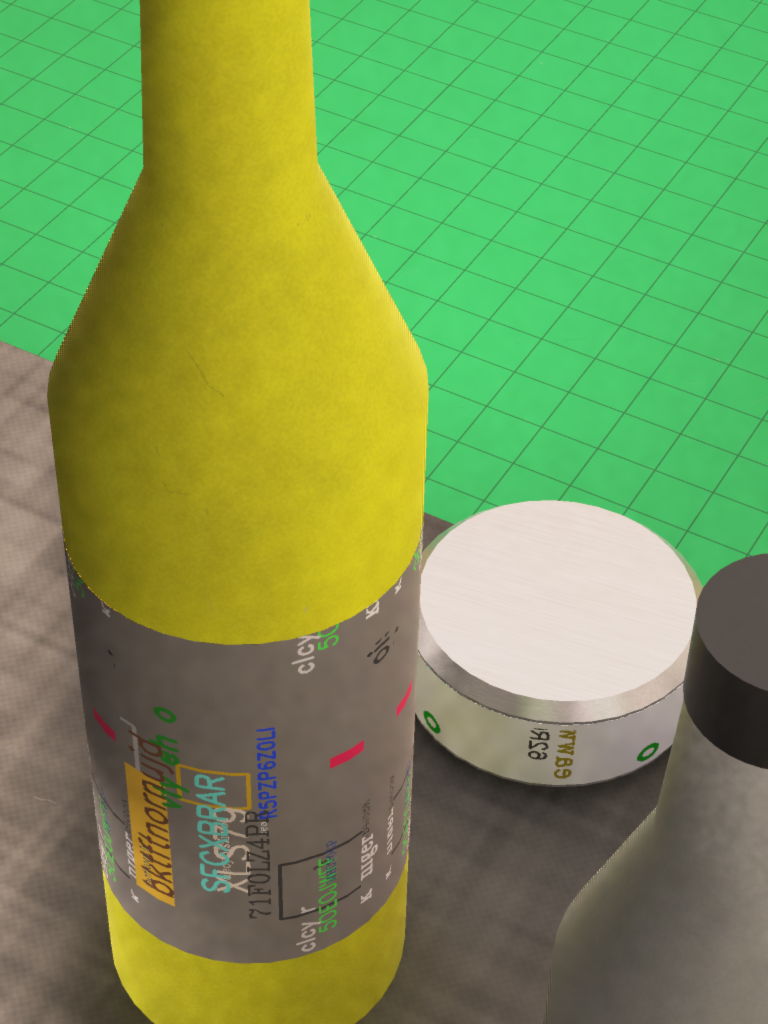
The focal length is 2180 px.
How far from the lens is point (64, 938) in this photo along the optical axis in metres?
0.560

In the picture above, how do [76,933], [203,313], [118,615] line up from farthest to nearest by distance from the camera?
[76,933] > [118,615] > [203,313]

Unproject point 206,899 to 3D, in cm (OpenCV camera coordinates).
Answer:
(-4.0, 8.8, 49.3)

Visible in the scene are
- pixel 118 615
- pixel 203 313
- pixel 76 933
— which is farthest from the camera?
pixel 76 933

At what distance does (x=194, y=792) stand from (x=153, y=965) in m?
0.076

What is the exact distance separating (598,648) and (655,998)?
22.8cm

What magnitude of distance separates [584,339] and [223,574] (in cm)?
135.9

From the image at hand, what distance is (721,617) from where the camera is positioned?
0.329 m

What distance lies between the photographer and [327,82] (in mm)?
2018

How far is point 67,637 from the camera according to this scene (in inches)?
25.04

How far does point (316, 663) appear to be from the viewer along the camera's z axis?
442 millimetres

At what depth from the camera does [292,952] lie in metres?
0.508

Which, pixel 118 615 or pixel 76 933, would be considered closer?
pixel 118 615

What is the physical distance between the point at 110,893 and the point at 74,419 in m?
0.155

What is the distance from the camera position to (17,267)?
180.9 cm

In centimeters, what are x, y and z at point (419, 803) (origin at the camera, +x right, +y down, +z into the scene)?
(1.0, 8.0, 59.4)

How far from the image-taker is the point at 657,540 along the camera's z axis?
62.0 centimetres

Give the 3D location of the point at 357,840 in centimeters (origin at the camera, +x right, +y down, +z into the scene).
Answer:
(-0.6, 7.4, 49.2)

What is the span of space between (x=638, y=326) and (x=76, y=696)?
1204 mm

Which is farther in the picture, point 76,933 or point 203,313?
point 76,933

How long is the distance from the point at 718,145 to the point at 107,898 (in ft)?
5.018

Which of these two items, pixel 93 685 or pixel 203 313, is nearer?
pixel 203 313

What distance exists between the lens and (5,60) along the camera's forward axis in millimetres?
2035
